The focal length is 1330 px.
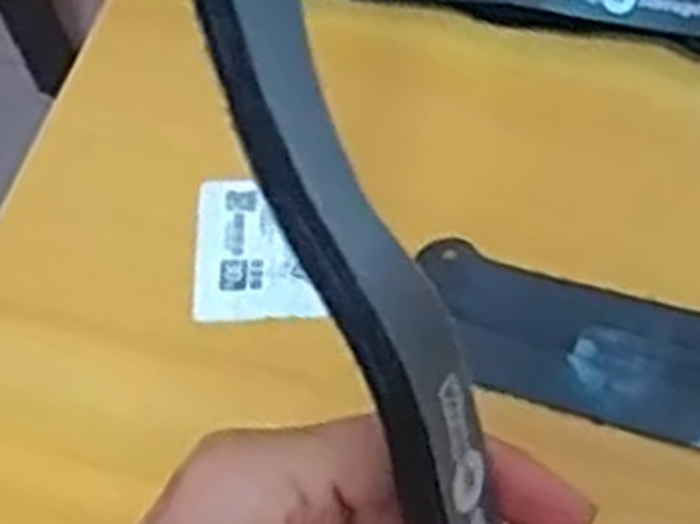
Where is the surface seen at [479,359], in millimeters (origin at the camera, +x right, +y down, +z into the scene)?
(45, 34, 460)

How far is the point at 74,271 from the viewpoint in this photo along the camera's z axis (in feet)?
1.630

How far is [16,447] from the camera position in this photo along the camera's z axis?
48.4cm

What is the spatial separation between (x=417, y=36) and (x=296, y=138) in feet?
0.940

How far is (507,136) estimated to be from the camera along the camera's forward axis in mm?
503

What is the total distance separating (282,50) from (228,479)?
0.273 ft

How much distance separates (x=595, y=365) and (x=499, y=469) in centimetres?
19.0

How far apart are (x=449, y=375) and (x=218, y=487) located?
1.97 inches

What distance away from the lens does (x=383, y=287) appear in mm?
251

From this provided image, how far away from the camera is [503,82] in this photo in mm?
513

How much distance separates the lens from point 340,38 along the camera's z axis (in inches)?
20.24

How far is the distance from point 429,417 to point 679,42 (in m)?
0.304

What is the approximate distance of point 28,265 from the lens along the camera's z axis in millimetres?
493

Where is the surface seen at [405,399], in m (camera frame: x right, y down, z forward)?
(0.011, 0.026, 0.255)

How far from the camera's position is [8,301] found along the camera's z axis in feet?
1.609

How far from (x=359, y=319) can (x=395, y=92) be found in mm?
270

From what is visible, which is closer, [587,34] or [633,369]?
[633,369]

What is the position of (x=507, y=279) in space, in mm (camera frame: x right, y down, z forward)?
(57, 7, 477)

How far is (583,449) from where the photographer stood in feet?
1.455
